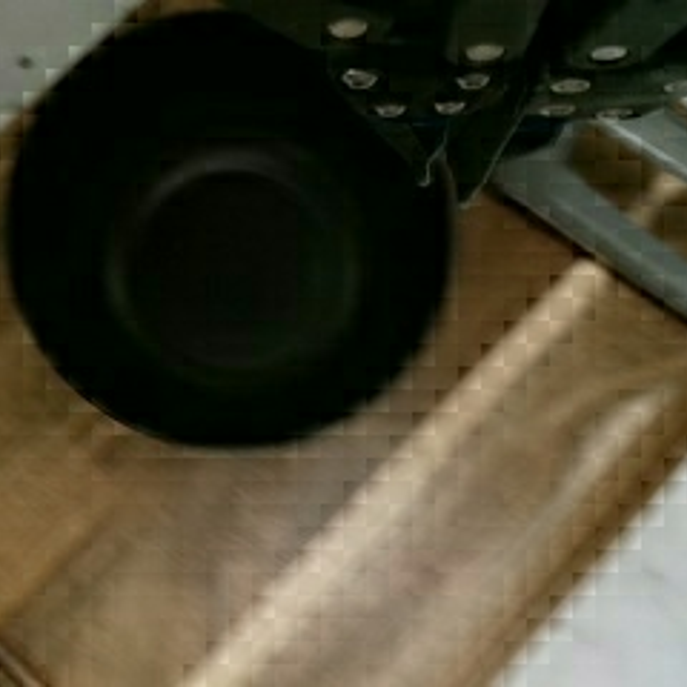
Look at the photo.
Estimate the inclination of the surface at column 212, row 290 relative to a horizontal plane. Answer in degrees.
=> 1°
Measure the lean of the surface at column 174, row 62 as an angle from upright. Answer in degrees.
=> 20°
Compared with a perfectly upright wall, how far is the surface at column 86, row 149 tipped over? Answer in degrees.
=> 23°
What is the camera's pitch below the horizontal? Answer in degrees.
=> 78°
